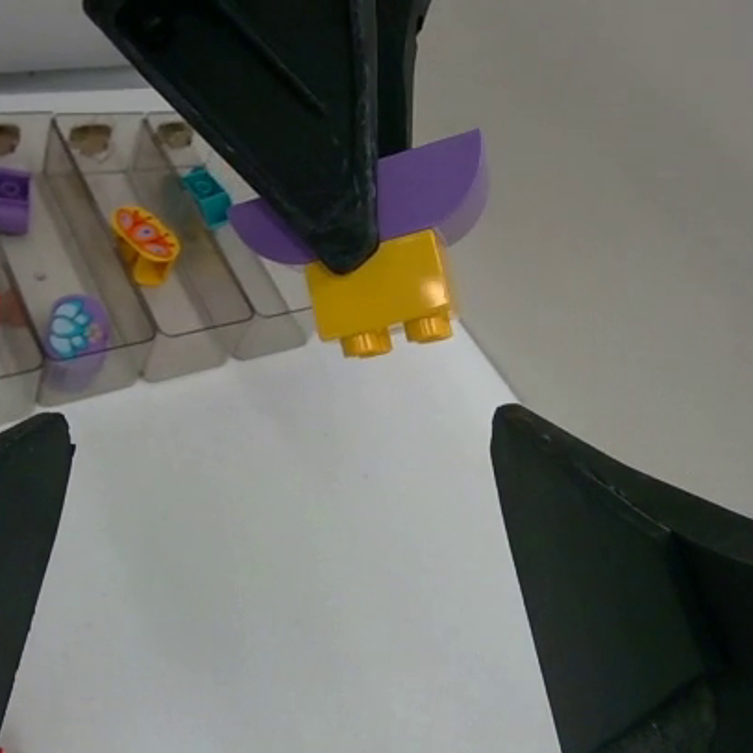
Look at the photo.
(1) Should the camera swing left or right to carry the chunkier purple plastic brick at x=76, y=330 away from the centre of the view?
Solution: Right
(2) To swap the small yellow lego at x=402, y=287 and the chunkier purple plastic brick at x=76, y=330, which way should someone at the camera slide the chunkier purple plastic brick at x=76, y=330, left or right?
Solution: Right
